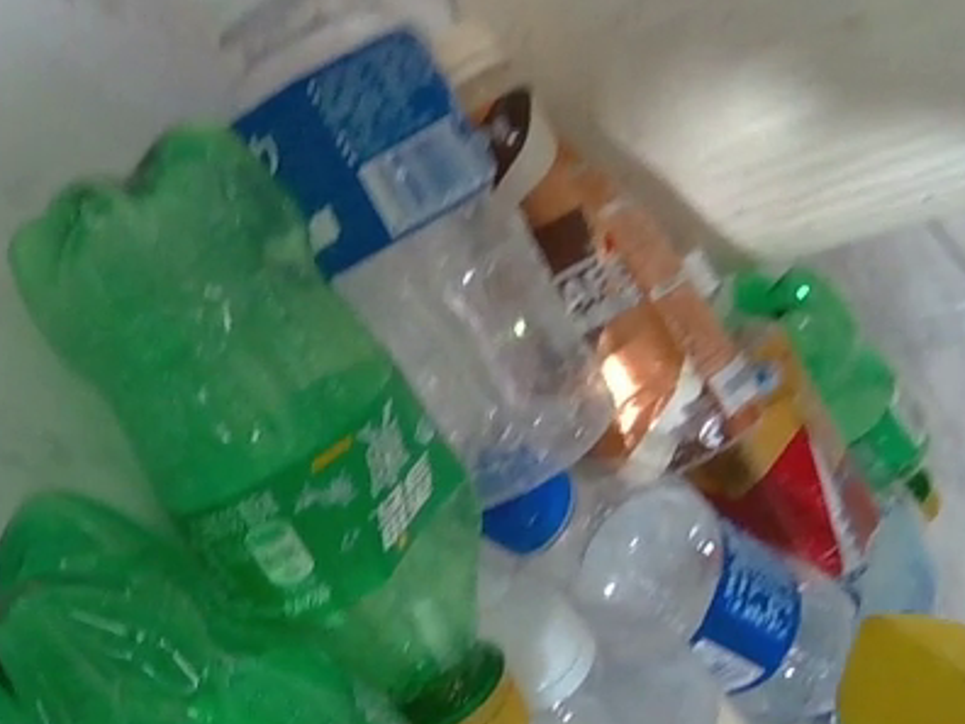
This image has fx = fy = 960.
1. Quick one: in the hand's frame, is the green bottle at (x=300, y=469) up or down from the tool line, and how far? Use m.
It's 0.038 m down.
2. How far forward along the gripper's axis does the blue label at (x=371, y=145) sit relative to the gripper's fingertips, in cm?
15.5 cm along the approach axis.
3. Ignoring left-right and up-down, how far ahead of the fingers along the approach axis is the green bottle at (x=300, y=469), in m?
0.085 m in the pointing direction.
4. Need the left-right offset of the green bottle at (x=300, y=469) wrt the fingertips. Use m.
0.012 m left, more or less.
